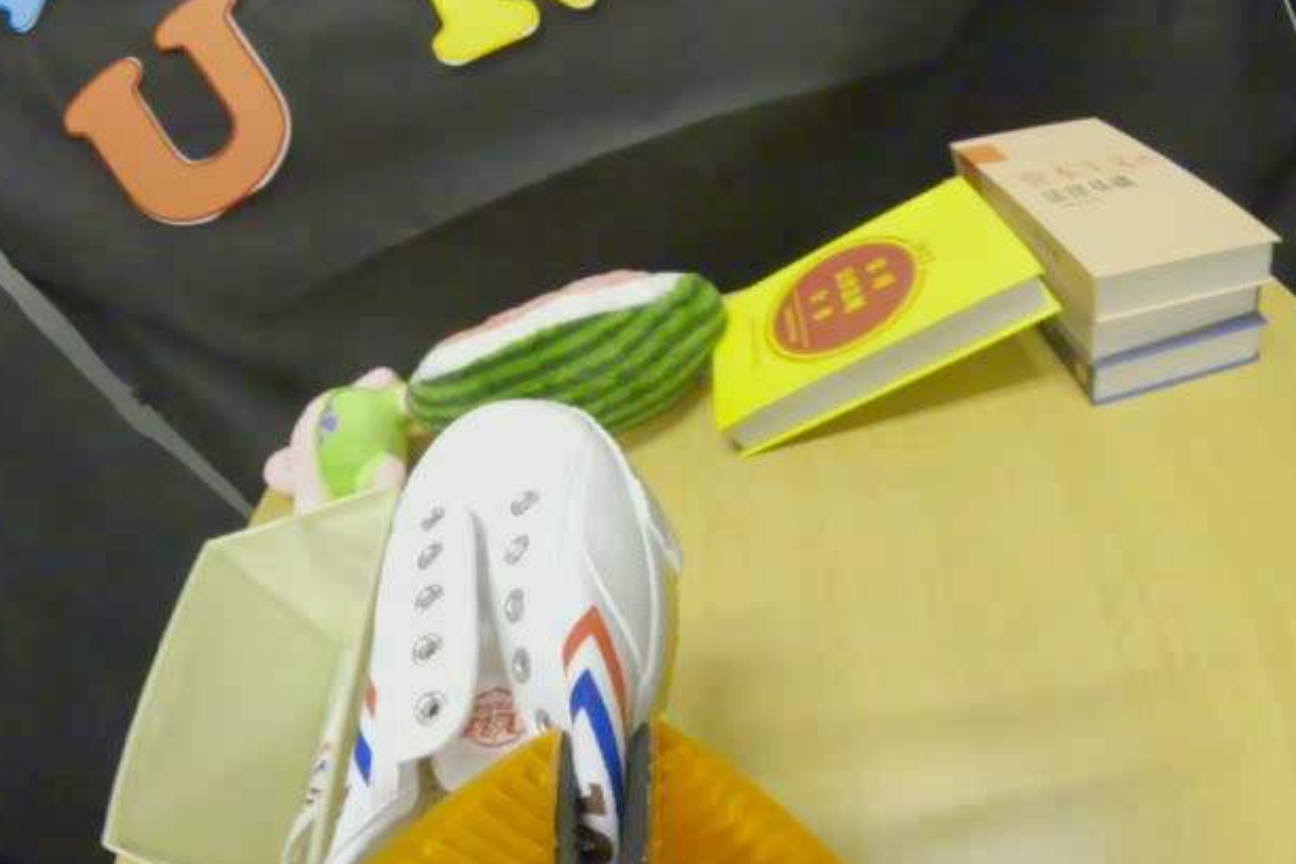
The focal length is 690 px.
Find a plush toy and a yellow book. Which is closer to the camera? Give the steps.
Plush toy: pixel (604, 346), depth ≈ 53.3 cm
Yellow book: pixel (913, 293), depth ≈ 45.5 cm
Comparison: 45.5 < 53.3
Closer: yellow book
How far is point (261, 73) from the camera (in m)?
0.62
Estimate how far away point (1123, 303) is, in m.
0.35
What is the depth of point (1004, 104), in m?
0.58
